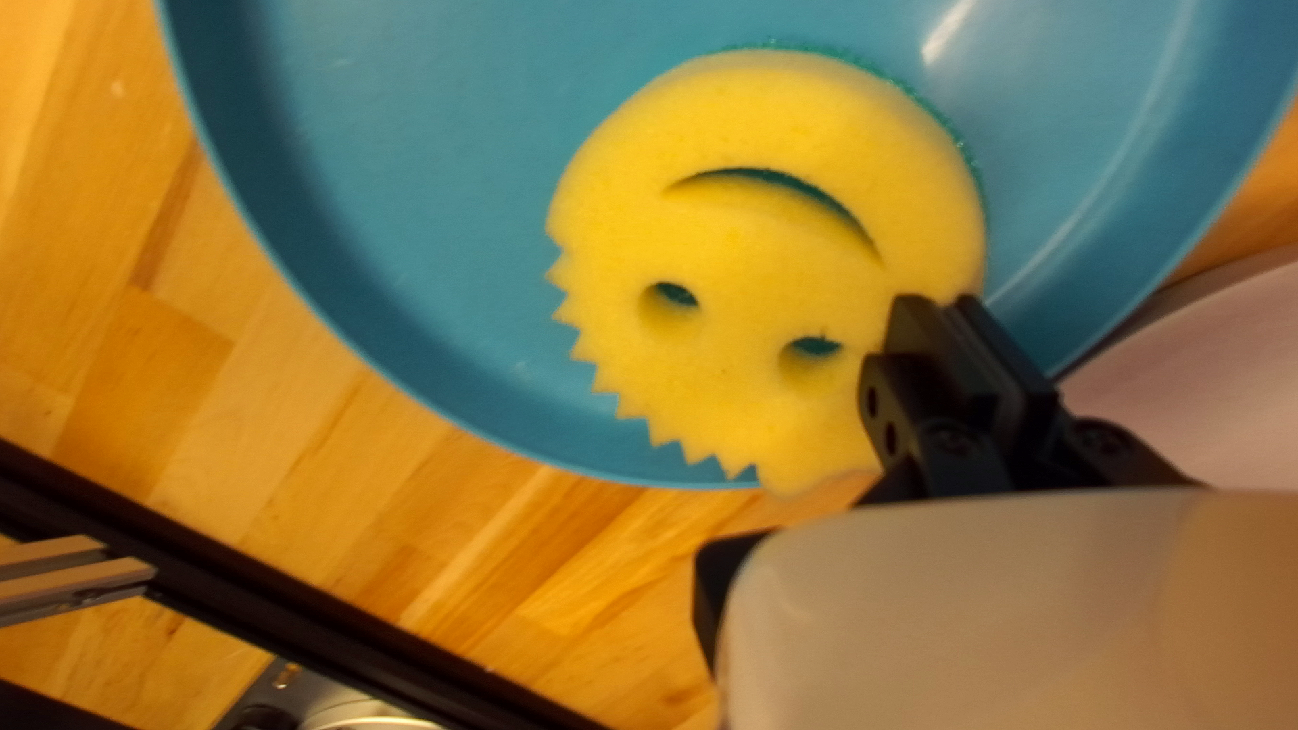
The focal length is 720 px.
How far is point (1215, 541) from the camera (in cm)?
7.3
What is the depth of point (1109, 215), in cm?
19.2
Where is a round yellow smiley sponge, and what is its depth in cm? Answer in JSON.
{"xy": [764, 206], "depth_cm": 15.0}
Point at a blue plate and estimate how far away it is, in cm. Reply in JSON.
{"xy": [399, 115], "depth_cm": 18.8}
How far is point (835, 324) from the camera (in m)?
0.158
